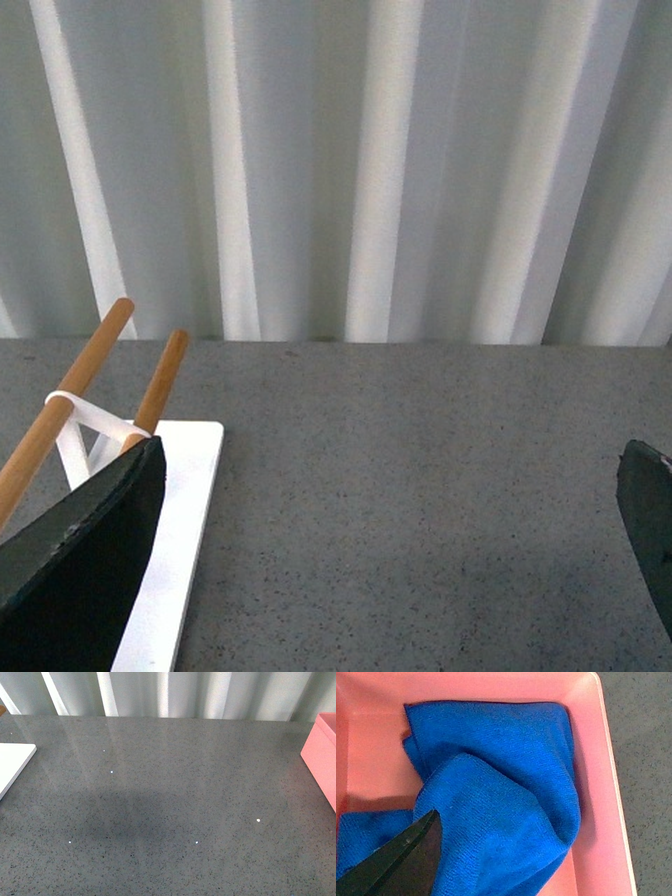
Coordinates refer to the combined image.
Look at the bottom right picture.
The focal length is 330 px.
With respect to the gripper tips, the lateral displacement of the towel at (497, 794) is 2.0 in to the left.
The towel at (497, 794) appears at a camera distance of 11.3 in.
